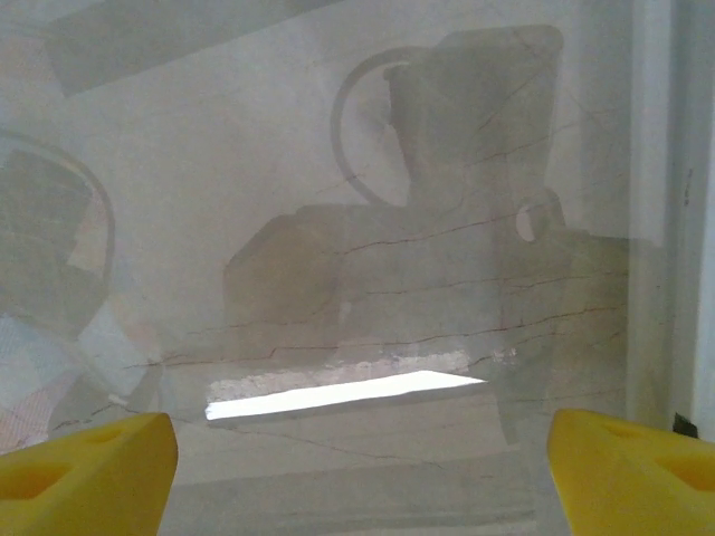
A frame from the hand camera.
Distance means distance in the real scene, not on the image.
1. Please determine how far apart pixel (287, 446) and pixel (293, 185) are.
about 3.1 inches
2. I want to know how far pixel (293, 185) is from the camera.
about 4.1 inches
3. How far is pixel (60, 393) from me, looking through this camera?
about 5.5 inches
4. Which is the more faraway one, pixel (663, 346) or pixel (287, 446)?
pixel (287, 446)
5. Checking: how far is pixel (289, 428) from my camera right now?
about 5.1 inches
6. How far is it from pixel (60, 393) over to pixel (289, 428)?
about 3.0 inches
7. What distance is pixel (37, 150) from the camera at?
about 4.4 inches
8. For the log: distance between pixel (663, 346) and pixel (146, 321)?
about 5.2 inches
